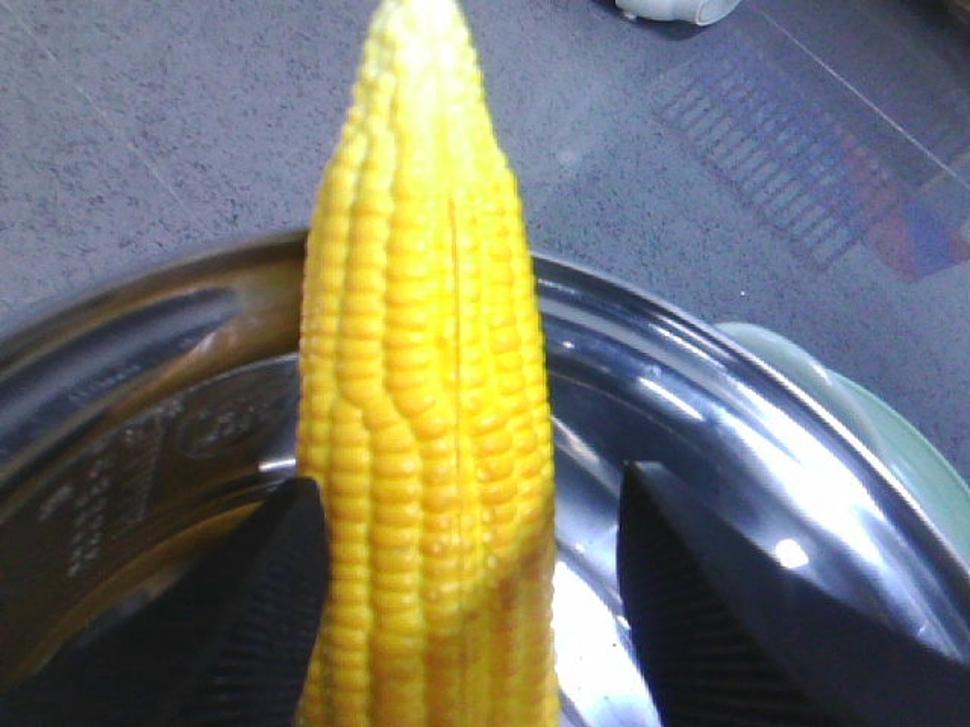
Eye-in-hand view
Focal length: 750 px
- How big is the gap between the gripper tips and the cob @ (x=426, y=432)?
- 0.017 m.
